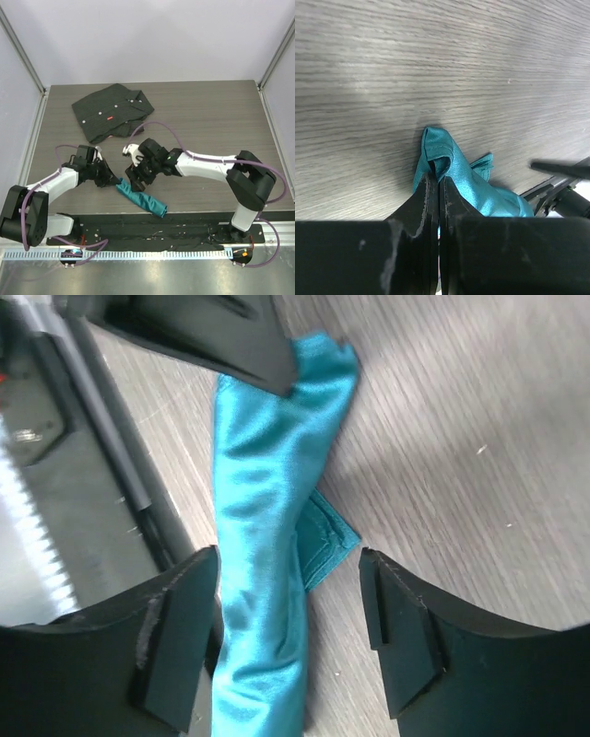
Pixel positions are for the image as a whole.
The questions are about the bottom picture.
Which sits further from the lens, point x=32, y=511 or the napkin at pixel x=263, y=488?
Point x=32, y=511
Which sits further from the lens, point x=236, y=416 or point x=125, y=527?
Point x=125, y=527
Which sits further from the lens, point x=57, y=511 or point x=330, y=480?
Point x=57, y=511
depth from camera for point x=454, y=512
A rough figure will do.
17 cm
